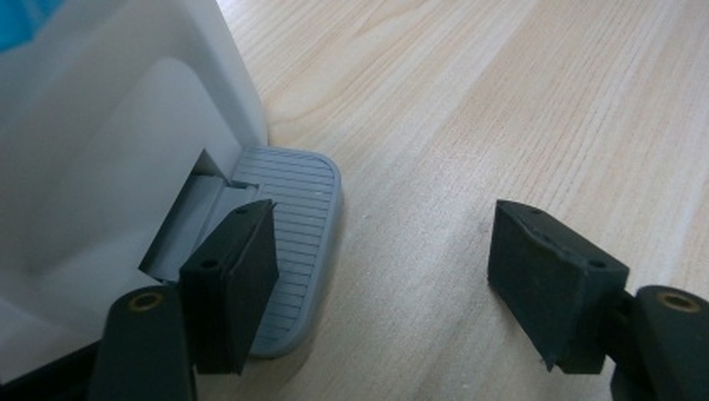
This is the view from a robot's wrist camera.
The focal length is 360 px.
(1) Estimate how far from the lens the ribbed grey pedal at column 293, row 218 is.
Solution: 12.3cm.
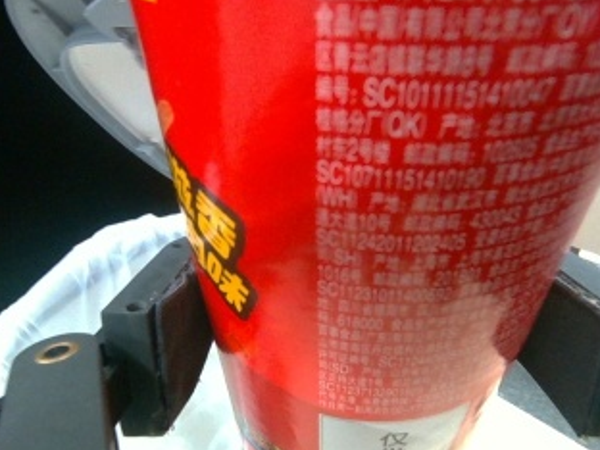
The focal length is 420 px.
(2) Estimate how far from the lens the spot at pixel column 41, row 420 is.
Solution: 5.2cm.
